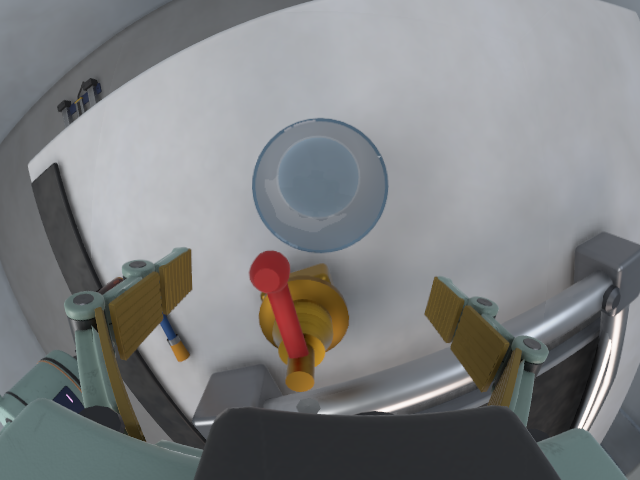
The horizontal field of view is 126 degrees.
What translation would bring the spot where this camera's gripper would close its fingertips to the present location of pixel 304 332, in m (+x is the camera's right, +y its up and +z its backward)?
(-0.010, -0.059, -0.073)

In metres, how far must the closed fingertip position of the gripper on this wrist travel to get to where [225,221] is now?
0.228

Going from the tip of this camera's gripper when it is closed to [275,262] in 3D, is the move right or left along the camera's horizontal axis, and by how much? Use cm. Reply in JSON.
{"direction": "left", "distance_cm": 2.8}

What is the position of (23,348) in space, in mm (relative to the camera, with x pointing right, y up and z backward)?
(-2338, -856, -1318)

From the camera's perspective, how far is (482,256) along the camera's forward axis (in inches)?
15.99

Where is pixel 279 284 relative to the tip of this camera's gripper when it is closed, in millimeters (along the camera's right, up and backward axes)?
(-25, -2, -15)

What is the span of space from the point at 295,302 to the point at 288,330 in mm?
74

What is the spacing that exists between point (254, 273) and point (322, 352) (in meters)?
0.122

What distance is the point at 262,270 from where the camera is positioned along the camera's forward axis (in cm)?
21.4

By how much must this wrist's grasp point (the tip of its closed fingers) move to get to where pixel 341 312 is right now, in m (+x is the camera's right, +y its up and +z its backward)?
(0.031, -0.054, -0.131)

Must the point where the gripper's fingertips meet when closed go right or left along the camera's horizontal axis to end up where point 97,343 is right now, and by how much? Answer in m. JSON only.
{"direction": "left", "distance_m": 0.075}

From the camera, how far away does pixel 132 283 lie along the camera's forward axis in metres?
0.127

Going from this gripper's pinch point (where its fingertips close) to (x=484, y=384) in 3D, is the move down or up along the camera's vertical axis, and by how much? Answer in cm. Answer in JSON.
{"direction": "down", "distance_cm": 4.4}

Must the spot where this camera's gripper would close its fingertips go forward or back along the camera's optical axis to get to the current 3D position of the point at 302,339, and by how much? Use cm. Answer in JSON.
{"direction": "forward", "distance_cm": 5.1}

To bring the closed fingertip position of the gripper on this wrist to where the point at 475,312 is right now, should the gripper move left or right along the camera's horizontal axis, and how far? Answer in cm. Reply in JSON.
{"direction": "right", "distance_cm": 9.4}

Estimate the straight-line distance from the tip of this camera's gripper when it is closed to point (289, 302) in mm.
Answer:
49

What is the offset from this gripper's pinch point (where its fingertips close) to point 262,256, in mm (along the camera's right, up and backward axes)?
(-39, 19, -20)

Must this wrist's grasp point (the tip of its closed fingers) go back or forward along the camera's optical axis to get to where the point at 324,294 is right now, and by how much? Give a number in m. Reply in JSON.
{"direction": "forward", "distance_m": 0.124}

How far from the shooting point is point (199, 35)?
1.039 metres
